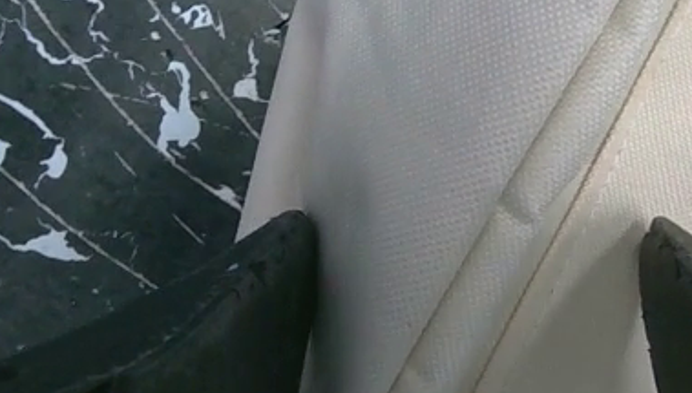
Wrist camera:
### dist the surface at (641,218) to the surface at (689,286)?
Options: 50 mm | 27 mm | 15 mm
50 mm

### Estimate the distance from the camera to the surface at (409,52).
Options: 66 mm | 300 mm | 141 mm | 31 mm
141 mm

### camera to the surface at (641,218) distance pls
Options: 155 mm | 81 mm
155 mm

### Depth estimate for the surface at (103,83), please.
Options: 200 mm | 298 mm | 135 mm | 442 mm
200 mm

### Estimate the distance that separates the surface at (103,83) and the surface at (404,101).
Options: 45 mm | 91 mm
91 mm

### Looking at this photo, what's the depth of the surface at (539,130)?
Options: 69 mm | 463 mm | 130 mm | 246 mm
130 mm

